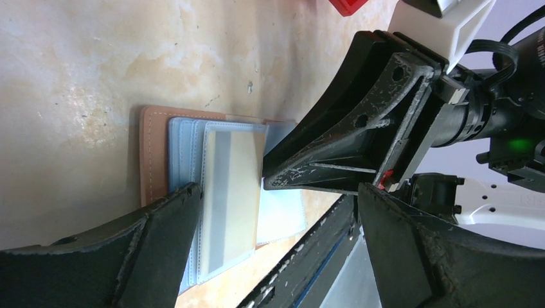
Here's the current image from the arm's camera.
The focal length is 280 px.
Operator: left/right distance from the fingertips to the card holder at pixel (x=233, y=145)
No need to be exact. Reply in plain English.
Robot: Maybe 27 mm left.
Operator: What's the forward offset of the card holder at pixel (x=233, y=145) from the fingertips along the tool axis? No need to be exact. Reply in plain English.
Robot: Around 32 mm to go.
